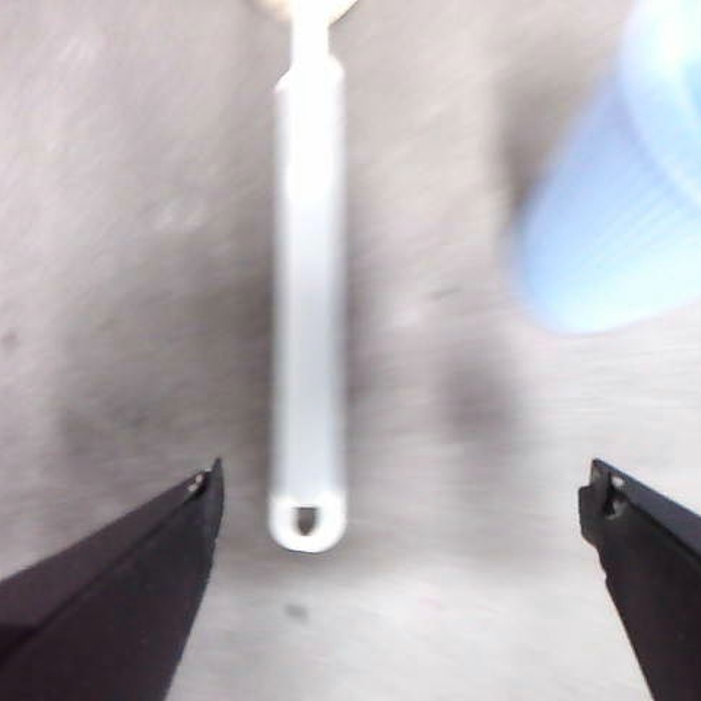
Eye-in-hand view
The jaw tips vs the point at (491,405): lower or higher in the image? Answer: The jaw tips are lower in the image.
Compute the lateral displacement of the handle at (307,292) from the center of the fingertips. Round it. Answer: The off-center distance of the handle at (307,292) from the gripper centerline is 0.03 m left.
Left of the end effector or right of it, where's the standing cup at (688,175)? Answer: For alignment with the standing cup at (688,175), the direction of travel is right.
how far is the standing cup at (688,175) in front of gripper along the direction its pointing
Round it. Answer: Depth-wise, along the approach, the standing cup at (688,175) lies in front of the fingers by 0.05 m.
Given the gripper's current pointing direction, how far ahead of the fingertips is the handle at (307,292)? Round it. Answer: Looking down the gripper's axis, the fingertips are behind the handle at (307,292) by 0.12 m.
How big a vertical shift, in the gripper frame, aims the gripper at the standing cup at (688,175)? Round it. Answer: In the end effector frame, the vertical misalignment between the approach axis and the standing cup at (688,175) is 0.06 m up.
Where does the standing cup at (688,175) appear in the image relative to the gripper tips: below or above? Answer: In the image, the standing cup at (688,175) is above the gripper tips.
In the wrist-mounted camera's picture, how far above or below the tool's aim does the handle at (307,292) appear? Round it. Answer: In the end effector's frame, the handle at (307,292)'s up/down displacement from the approach line is 0.01 m up.
